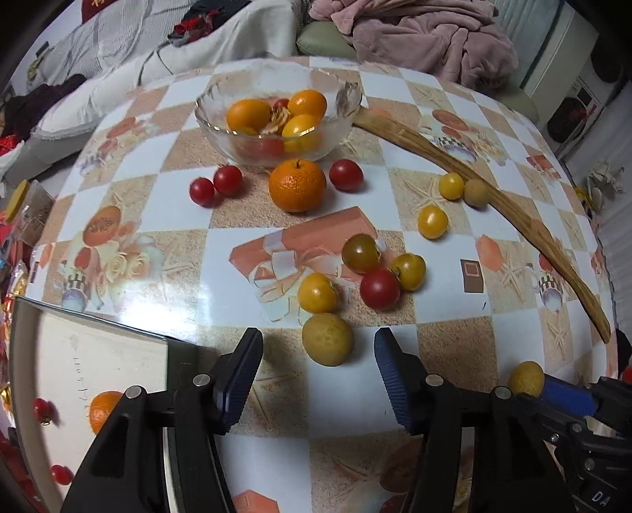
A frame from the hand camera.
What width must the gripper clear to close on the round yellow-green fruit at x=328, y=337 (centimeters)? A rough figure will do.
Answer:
3 centimeters wide.
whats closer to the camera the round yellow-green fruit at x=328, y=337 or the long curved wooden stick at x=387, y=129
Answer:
The round yellow-green fruit is closest.
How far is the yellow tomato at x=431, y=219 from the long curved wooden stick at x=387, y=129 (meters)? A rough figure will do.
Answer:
Around 0.11 meters.
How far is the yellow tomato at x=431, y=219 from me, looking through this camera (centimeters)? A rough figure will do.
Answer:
Roughly 15 centimeters from the viewpoint.
